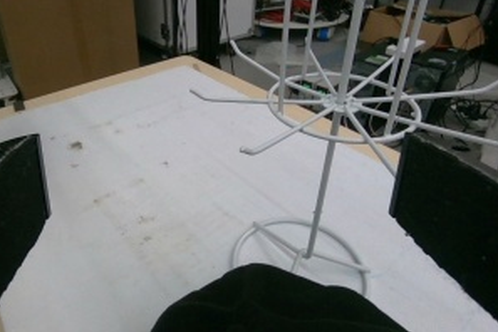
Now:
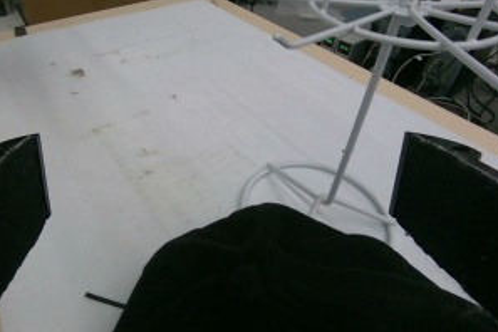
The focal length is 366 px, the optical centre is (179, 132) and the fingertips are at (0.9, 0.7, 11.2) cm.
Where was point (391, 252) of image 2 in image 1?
[362, 301]
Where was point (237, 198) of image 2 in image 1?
[228, 257]
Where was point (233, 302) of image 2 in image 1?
out of view
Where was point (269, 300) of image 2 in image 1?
out of view
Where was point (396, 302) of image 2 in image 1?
out of view
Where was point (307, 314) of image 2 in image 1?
out of view
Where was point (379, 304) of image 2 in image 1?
out of view
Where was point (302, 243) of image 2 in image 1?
[285, 299]
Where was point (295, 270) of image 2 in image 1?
[276, 326]
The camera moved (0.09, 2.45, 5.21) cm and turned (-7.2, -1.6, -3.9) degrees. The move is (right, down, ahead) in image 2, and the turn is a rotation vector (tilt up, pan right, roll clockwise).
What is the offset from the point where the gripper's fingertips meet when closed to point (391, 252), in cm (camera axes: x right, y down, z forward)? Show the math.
In image 1: (362, 301)
Lens distortion: small
With the camera's turn undone = (362, 301) rotated by (7.2, 1.6, 3.9) degrees = (355, 262)
Disparity in x = 355 - 391 = -36 px
Pixels from centre = 355 - 179 = 176 px
Depth = (focal length · move right - pixels from centre · move ahead) / disparity = (366 · 0.09 - 176 · 5.21) / (-36) = (32.94 - 916.96) / (-36) = -884.02 / (-36) = 24.6 cm
Right of the camera ≈ 14.4 cm
Down from the camera ≈ 8.2 cm
Offset = (right, down, depth) - fingertips = (14.4, 8.2, 24.6) - (0.9, 0.7, 11.2) = (13.5, 7.5, 13.4) cm
Between the fingers? no
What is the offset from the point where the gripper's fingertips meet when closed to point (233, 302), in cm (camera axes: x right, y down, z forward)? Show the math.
In image 1: out of view, so can't triangulate
Estimated depth ≈ 17.3 cm
Right of the camera = (x - centre x) · depth / focal length = (233 - 179) · 17.3 / 366 = 2.6 cm
Down from the camera = (y - centre y) · depth / focal length = (302 - 132) · 17.3 / 366 = 8.0 cm
Offset = (right, down, depth) - fingertips = (2.6, 8.0, 17.3) - (0.9, 0.7, 11.2) = (1.7, 7.3, 6.1) cm
Between the fingers? no
